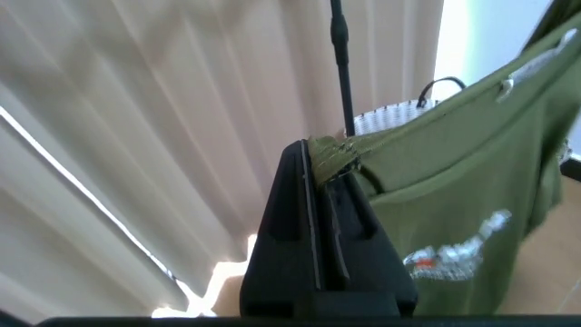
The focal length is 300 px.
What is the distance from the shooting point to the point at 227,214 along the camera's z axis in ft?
3.295

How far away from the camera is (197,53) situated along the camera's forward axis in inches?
27.64

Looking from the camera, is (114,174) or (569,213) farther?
(569,213)

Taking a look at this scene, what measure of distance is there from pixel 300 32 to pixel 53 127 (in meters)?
0.637

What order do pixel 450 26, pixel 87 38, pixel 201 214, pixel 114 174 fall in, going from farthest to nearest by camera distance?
pixel 450 26 > pixel 201 214 > pixel 114 174 > pixel 87 38

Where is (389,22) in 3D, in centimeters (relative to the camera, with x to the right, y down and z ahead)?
(36.7, -50.0, 103.4)

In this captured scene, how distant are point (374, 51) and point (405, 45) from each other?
176 mm

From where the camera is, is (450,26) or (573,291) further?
(450,26)

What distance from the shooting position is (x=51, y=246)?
73.0cm

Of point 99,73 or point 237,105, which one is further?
point 237,105

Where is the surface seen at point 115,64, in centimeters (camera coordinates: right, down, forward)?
(-35.7, -21.0, 61.8)

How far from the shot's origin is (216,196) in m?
0.942

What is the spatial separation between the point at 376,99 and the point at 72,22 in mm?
991

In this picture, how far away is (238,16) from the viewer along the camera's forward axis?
0.726m

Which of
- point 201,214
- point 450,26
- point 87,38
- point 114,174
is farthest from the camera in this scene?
point 450,26

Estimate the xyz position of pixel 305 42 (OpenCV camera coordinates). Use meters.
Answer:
(0.056, -0.351, 0.848)

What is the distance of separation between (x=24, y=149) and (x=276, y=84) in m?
0.604

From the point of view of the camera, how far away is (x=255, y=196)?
102.7 cm

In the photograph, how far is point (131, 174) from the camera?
29.87 inches

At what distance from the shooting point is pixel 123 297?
3.049 feet

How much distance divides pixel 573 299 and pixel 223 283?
1.068 meters

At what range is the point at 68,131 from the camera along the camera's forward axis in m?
0.627

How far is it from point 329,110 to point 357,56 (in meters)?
0.206
